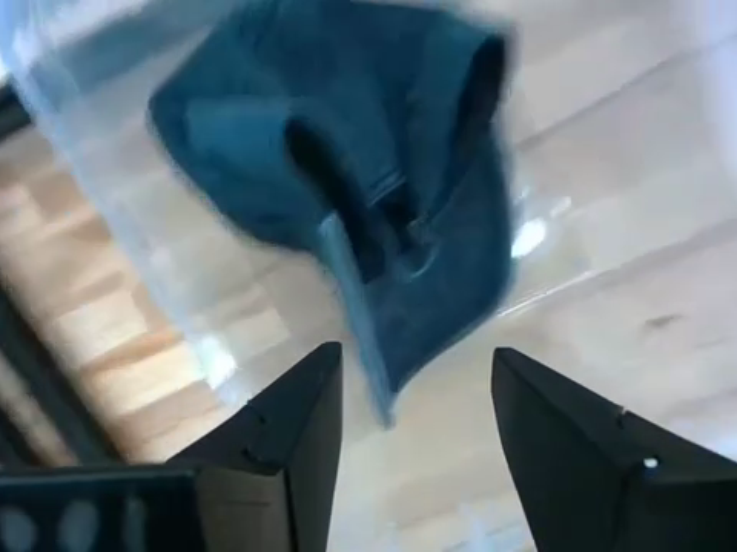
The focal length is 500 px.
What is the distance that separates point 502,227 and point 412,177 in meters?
0.066

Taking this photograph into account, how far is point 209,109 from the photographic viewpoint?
0.182 meters

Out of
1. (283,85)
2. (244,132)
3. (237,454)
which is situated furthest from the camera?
(283,85)

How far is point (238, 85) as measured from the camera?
0.640 feet

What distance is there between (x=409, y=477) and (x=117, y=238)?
0.847 feet

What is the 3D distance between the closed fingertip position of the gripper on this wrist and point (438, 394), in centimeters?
24.2

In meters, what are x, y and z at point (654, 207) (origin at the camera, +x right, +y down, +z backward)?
(0.181, -0.043, -0.308)

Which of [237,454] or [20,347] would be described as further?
[20,347]

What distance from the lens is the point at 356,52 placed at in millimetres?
247

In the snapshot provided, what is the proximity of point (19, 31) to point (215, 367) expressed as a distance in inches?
9.32

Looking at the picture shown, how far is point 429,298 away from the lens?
28.4cm

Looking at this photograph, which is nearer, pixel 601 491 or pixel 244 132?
pixel 601 491

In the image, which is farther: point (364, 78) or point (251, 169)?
point (364, 78)

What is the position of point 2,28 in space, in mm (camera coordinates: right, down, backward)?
(-217, -147, -298)

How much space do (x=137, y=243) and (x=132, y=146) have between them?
0.061 metres

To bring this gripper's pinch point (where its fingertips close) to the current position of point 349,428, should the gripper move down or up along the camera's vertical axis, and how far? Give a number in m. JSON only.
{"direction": "down", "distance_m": 0.087}

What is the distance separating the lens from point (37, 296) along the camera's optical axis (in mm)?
333

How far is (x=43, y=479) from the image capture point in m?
0.036

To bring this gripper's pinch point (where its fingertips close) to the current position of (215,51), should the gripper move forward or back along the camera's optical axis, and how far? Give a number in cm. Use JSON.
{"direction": "forward", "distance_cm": 9.3}

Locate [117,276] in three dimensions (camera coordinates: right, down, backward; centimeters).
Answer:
(-16.5, 0.1, -33.0)

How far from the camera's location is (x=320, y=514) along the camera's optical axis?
8.0cm

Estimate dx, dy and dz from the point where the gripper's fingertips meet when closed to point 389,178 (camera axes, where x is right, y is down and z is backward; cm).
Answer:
(-0.2, -7.0, -14.8)

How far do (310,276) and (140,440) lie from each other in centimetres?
17.4

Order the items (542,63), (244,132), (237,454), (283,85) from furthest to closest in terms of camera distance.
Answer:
1. (542,63)
2. (283,85)
3. (244,132)
4. (237,454)

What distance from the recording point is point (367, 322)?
210 millimetres

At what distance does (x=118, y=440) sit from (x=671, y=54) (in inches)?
17.38

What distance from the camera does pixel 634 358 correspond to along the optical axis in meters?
0.330
